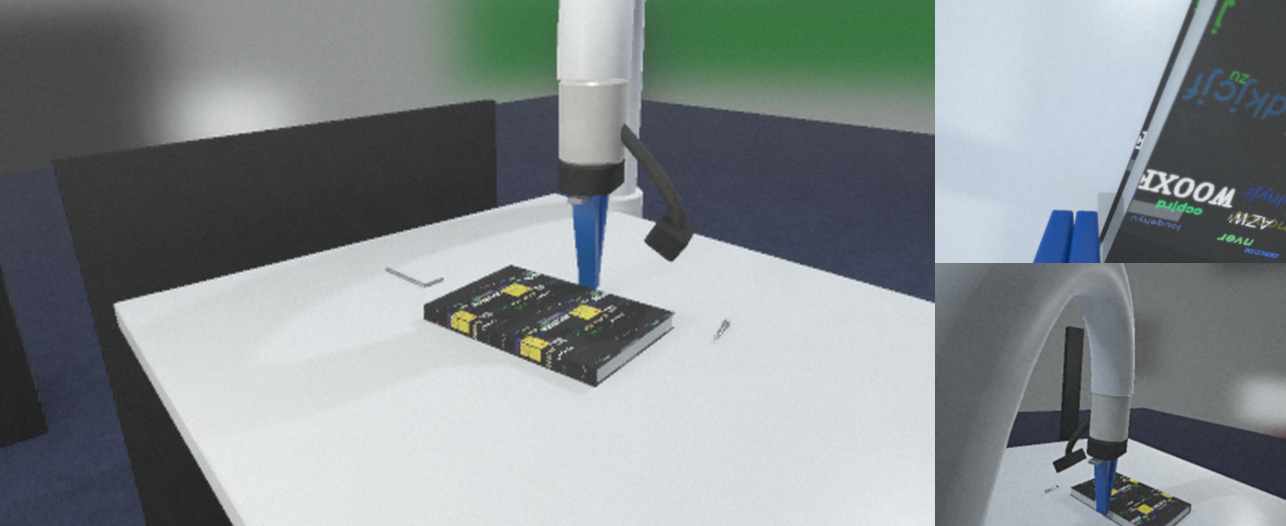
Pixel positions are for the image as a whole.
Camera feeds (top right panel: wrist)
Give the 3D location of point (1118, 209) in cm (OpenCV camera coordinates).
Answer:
(0.2, 2.4, 9.9)

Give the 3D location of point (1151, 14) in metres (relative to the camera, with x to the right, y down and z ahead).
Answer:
(0.009, -0.026, 0.071)

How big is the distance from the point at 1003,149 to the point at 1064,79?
2.8 centimetres

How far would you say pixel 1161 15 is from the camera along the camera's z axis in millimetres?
71

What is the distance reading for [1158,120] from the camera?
79 millimetres

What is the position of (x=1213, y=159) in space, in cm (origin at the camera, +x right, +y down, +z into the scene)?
(2.3, 0.6, 7.2)

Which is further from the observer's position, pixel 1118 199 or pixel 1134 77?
pixel 1118 199

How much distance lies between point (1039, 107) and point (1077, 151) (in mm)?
17

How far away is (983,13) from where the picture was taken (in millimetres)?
72

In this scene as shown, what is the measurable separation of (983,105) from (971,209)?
40 mm

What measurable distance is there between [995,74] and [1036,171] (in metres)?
0.031

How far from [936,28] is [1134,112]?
50mm

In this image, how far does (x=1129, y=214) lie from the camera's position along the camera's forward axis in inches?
3.21

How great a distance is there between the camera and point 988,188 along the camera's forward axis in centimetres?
10.1

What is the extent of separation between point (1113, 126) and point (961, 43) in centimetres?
4.1

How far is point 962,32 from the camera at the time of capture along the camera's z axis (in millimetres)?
75

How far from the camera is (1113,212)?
0.104 m

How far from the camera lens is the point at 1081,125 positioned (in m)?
0.087

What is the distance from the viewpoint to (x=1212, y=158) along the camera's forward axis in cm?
7.2
